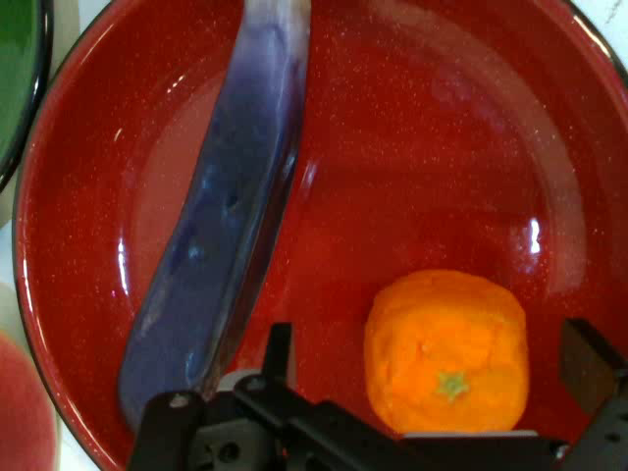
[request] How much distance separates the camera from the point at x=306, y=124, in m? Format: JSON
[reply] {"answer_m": 0.247}
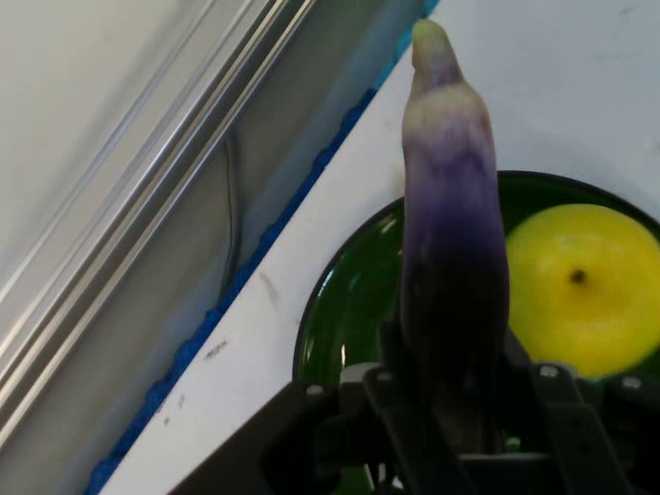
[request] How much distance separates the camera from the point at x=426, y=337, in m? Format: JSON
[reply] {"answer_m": 0.151}
